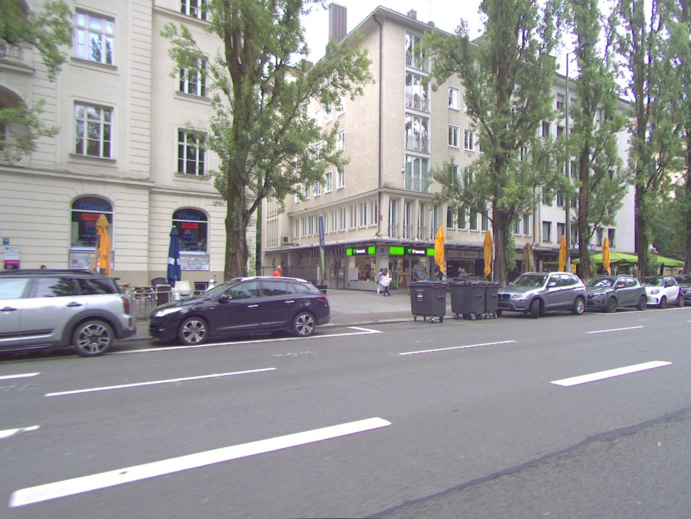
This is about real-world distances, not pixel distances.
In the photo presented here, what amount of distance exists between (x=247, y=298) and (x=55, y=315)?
361cm

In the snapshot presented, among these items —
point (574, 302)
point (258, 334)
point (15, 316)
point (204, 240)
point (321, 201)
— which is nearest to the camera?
point (15, 316)

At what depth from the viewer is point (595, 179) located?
27.3 meters

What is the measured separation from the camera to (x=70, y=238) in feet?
60.2

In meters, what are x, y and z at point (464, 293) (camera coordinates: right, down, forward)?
(4.24, 1.15, 15.23)

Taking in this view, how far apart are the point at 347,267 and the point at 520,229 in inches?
608

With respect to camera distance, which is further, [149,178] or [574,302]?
[149,178]

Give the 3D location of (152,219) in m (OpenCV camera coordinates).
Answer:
(-9.61, -1.92, 21.03)

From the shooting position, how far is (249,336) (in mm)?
9908

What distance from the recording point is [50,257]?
17.6 metres

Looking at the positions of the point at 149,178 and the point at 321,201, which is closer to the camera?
the point at 149,178

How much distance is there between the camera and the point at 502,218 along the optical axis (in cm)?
2290

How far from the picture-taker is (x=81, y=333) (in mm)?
7967

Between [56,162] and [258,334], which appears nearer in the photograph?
[258,334]

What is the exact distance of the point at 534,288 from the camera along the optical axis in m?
15.8

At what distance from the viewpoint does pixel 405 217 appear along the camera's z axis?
30130 mm

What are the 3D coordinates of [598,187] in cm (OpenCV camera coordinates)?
(1653, -453, 2814)

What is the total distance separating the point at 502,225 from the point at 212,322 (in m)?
17.9

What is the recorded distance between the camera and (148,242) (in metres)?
20.9

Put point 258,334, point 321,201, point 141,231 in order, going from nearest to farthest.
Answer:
point 258,334, point 141,231, point 321,201

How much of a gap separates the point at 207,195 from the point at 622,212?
1650 inches

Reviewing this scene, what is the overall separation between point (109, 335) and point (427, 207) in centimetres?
2484

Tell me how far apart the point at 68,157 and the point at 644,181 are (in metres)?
35.5
